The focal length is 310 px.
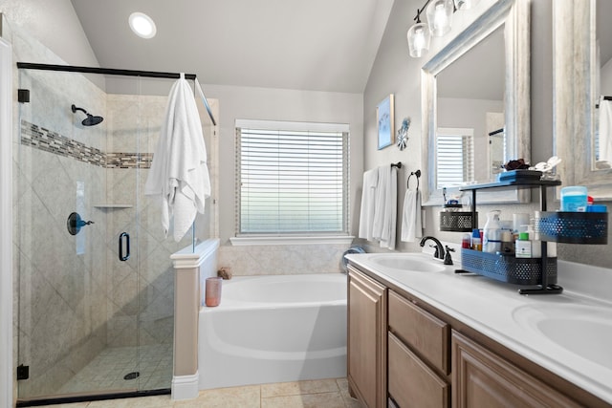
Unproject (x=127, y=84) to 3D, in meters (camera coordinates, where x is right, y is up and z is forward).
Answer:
(-1.24, 0.83, 2.17)

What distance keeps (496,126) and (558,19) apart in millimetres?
435

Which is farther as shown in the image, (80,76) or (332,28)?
(332,28)

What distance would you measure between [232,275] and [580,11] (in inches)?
111

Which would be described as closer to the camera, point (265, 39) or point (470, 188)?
point (470, 188)

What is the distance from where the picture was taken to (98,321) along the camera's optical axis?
2.25 meters

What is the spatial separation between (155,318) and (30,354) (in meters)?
0.68

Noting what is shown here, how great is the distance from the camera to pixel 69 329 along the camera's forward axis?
2.10m

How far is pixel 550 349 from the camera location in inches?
23.3

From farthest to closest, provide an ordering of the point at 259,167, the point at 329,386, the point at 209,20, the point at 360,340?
the point at 259,167, the point at 209,20, the point at 329,386, the point at 360,340

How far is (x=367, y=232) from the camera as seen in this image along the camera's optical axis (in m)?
2.68

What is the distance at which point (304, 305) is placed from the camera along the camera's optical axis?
2.12 m

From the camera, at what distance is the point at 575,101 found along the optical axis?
103 cm

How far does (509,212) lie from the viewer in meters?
1.35

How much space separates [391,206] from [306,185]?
3.40ft

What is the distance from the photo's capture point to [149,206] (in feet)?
7.22

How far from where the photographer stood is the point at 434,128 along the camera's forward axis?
6.30 ft

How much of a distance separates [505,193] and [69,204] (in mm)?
2558

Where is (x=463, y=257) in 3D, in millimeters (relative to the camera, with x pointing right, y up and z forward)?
(635, -216, 1262)

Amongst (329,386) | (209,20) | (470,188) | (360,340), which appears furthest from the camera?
(209,20)

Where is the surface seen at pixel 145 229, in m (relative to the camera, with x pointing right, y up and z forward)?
(-1.16, -0.19, 2.27)

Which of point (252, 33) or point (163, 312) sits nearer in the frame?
point (163, 312)

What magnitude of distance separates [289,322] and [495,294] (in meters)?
1.41
